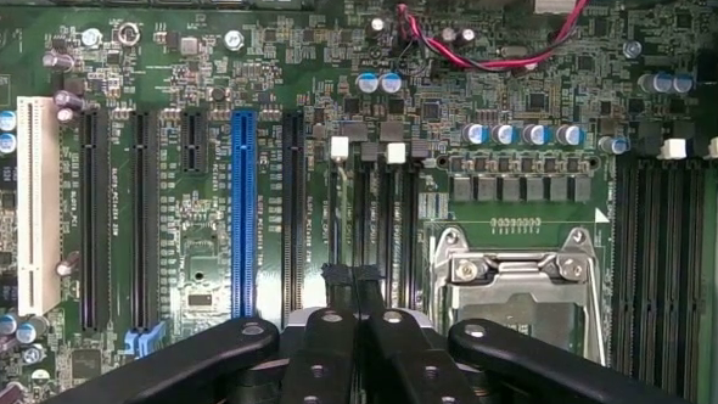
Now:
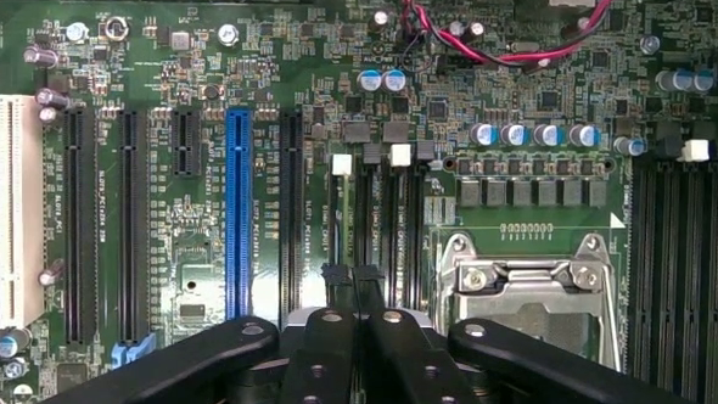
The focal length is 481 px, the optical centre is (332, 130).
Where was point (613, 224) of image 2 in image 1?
[598, 219]
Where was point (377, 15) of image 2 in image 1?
[374, 21]
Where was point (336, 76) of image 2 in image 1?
[335, 78]
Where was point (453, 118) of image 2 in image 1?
[446, 119]
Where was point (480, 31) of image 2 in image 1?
[471, 36]
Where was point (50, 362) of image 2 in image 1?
[66, 348]
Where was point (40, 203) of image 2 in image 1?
[57, 199]
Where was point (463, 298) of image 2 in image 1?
[455, 288]
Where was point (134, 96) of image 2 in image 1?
[145, 98]
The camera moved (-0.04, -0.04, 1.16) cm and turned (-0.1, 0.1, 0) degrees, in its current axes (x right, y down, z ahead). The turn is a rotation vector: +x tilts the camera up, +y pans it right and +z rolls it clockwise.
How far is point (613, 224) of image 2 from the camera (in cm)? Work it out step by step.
Match in image 1: (598, 219)
Lens distortion: small
With the camera's turn undone = (598, 219) rotated by (0.1, -0.1, 0) degrees = (597, 218)
Shift in x = 597 − 613 = -16 px
Pixels from centre = 597 − 332 = 265 px
Depth = (focal length × move right − pixels from centre × move ahead) / shift = (481 × (-0.04) − 265 × 1.16) / (-16) = (-19.24 − 307.4) / (-16) = -326.64 / (-16) = 20.4 cm
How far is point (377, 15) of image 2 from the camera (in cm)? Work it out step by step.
Match in image 1: (374, 21)
Lens distortion: small
With the camera's turn undone = (374, 21) rotated by (0.1, -0.1, 0) degrees = (373, 20)
Shift in y = 20 − 15 = 5 px, too small to triangulate
Depth ≈ 18.0 cm
